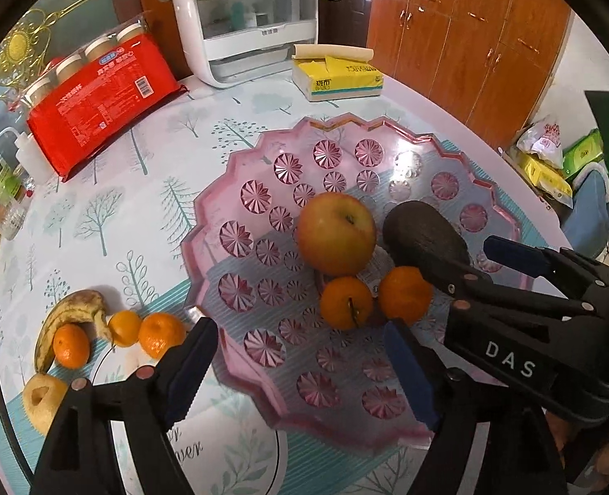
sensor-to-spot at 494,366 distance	2.5 inches
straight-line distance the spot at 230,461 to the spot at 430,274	7.8 inches
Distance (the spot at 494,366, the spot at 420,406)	1.2 inches
